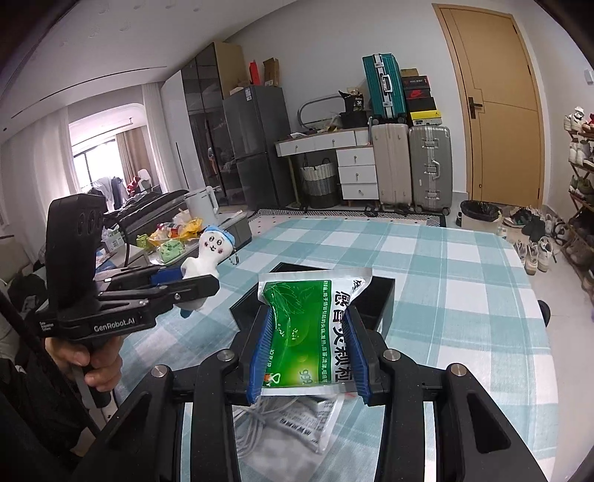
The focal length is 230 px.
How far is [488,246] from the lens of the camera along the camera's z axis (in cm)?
39.7

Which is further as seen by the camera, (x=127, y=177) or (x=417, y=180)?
(x=127, y=177)

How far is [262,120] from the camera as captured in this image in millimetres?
1990

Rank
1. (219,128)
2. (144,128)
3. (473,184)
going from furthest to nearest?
(144,128) → (219,128) → (473,184)

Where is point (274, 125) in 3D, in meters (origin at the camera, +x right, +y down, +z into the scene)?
(-0.361, -1.402, 2.120)

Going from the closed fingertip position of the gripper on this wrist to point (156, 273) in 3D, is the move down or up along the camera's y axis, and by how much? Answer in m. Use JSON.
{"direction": "up", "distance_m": 0.020}

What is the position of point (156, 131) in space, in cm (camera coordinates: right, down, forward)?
(-239.2, -198.0, 259.5)

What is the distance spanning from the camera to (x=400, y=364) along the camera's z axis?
0.072 metres

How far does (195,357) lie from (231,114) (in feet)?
8.479

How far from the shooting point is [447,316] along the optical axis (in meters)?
0.278

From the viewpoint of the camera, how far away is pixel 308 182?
2.125m

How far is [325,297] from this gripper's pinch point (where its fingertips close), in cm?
2.0

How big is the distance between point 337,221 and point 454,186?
6.224 feet

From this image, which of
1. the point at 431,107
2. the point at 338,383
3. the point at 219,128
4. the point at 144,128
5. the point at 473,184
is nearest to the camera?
the point at 338,383

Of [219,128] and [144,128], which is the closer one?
[219,128]

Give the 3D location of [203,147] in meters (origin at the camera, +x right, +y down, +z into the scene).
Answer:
(-1.410, -1.478, 2.591)

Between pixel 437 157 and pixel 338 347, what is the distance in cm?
181.2

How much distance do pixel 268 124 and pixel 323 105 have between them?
1.959 ft

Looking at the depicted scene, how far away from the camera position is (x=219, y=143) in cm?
245.9

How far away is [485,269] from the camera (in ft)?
1.107

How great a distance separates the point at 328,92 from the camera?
1895 mm

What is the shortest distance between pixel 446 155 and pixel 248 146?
6.364 feet

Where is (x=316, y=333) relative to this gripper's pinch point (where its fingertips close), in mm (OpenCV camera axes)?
(3, 1, -22)

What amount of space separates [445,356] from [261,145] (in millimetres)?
2389

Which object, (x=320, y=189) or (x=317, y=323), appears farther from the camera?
(x=320, y=189)

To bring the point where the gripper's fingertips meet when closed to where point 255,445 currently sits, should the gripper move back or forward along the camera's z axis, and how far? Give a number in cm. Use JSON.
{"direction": "forward", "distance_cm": 3.8}

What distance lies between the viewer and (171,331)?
345 millimetres
